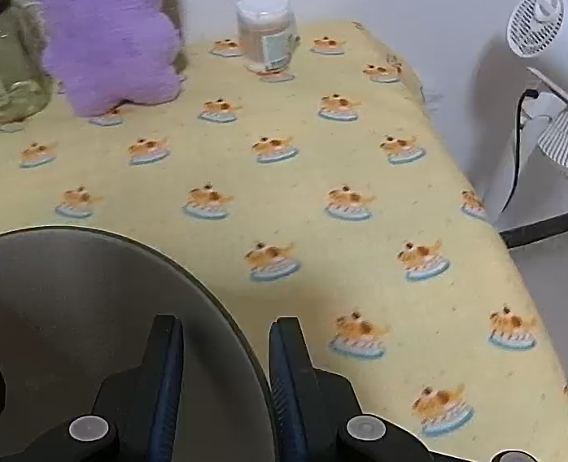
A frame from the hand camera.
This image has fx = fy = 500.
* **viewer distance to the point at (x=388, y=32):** 62.3 cm.
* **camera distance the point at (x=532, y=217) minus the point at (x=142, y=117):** 68.3 cm.
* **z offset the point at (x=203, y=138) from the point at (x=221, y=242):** 7.0 cm.
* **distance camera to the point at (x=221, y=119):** 47.1 cm.
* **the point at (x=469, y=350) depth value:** 32.7 cm.
